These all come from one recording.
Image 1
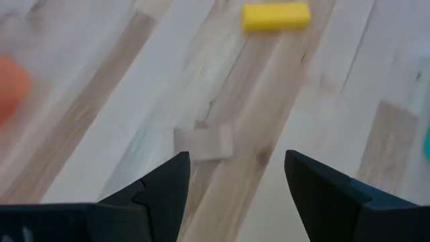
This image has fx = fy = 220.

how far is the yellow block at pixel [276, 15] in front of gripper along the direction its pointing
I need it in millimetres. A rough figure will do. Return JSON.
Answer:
{"answer_mm": 171}
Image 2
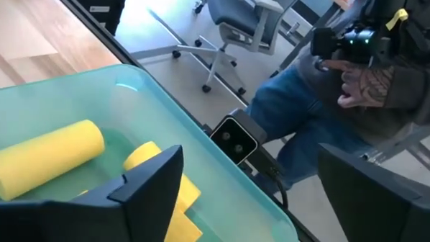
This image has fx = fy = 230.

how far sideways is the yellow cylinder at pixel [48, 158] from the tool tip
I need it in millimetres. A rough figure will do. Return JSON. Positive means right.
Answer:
{"right_mm": -124}
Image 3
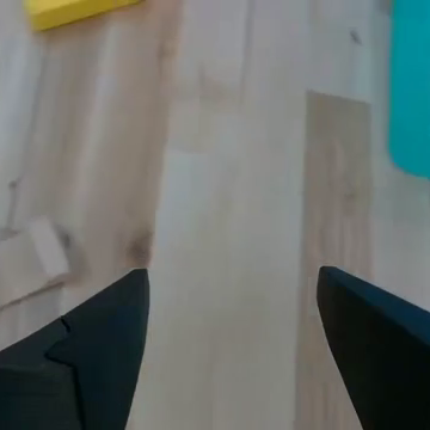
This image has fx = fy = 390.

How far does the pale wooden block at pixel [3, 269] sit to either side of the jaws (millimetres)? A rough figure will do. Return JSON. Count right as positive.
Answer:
{"right_mm": -110}
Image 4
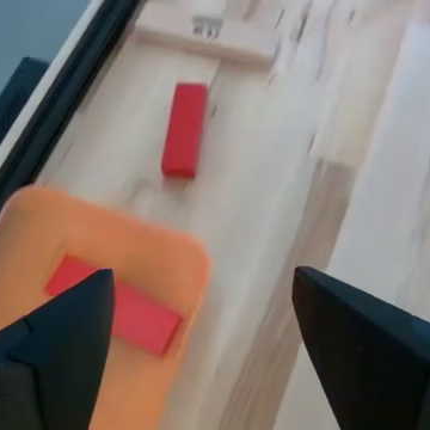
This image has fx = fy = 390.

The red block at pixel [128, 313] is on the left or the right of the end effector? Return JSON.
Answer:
{"answer": "left"}
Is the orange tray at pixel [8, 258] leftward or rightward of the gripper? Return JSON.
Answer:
{"answer": "left"}
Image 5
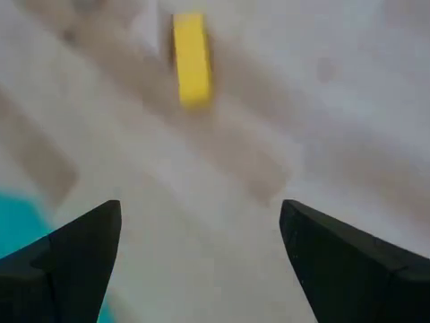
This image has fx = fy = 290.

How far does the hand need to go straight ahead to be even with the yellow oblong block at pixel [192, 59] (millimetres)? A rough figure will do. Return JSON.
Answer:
{"answer_mm": 153}
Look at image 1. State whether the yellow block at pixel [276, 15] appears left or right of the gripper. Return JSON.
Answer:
{"answer": "right"}
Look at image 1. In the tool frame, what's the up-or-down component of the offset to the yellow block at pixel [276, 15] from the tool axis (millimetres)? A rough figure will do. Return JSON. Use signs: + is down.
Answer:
{"down_mm": -86}
